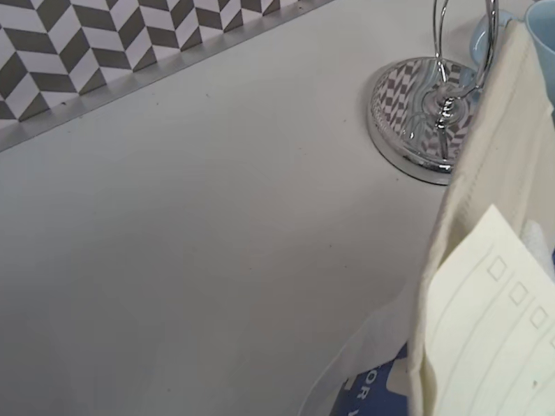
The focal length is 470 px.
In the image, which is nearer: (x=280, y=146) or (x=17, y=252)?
(x=17, y=252)

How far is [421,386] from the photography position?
0.08 metres

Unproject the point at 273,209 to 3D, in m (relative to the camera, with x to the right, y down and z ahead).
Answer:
(0.001, 0.002, 0.418)

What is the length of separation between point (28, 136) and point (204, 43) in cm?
17.8

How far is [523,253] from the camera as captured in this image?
11.1cm

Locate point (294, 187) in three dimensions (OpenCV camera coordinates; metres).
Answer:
(0.020, -0.016, 0.428)

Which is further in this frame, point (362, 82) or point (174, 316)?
point (362, 82)

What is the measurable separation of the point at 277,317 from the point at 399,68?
0.28m

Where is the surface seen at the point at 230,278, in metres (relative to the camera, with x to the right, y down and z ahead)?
(-0.031, 0.052, 0.386)

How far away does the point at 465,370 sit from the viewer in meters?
0.10

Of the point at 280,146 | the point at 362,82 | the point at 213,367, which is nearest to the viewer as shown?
the point at 213,367

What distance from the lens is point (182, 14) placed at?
0.49 meters

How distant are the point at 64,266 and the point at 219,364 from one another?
13.8 cm

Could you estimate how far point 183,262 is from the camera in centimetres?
39.6

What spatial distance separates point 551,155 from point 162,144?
362mm

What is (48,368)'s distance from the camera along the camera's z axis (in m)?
0.36

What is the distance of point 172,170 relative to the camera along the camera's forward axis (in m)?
0.44

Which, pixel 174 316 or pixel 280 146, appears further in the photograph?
pixel 280 146

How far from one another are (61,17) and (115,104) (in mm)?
79

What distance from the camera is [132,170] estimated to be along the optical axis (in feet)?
1.46

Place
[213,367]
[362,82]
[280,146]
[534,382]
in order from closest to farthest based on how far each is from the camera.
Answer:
[534,382] → [213,367] → [280,146] → [362,82]

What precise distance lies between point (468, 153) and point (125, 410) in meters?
0.30

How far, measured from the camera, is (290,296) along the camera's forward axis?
37.5cm
